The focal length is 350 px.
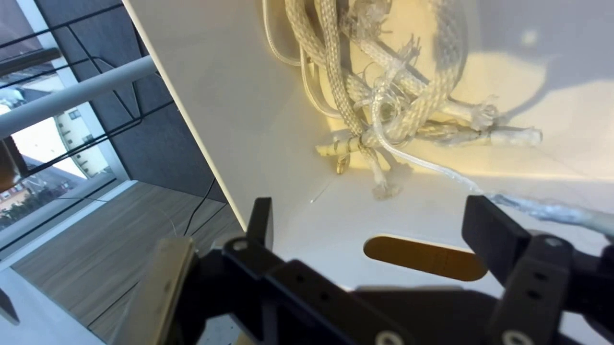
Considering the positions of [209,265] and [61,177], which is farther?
[61,177]

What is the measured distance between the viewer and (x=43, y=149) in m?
2.267

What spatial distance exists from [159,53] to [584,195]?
33.4 cm

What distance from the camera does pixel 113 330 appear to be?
1.448m

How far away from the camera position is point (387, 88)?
317 mm

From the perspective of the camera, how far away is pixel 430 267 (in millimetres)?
270

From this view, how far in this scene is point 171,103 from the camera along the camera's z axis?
1.763 m

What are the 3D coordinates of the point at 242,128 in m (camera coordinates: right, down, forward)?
(-0.059, -0.040, 0.321)

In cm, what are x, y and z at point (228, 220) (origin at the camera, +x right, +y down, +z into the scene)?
(-41.5, 25.6, 186.4)

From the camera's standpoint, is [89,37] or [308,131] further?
[89,37]

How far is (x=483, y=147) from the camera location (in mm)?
309

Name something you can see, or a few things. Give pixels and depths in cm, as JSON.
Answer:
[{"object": "slot handle", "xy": [424, 258], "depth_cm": 27.9}]

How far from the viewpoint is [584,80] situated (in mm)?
247

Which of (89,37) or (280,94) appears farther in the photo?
(89,37)

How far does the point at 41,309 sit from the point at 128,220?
0.606 meters

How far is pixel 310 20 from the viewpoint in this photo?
1.078 feet

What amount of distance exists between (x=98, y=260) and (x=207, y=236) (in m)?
0.620

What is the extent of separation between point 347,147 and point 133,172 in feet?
8.056
